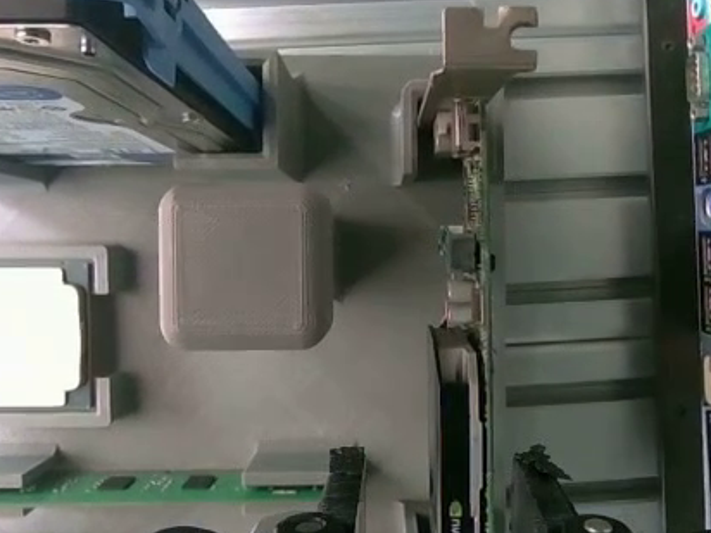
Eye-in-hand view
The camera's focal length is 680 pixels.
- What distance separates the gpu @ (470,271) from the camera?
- Around 18.7 centimetres.
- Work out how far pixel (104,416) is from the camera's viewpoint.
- Around 25.1 centimetres.
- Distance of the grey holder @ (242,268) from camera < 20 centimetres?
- Yes.
